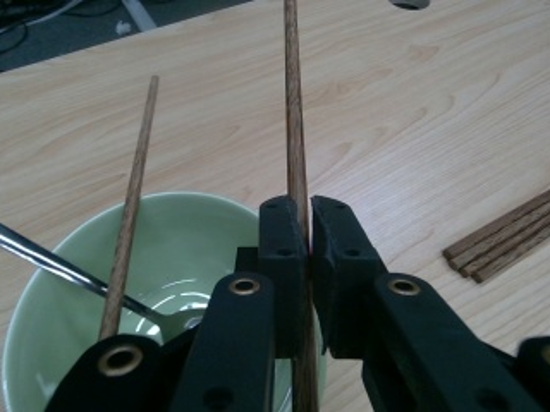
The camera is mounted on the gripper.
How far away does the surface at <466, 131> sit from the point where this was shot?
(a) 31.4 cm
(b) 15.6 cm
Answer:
a
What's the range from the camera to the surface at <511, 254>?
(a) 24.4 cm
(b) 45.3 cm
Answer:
a
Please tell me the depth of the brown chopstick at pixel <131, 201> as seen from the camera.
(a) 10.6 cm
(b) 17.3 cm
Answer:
b
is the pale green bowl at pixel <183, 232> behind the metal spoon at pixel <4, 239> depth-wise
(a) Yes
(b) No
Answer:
a
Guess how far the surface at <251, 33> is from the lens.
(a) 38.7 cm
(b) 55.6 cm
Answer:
a
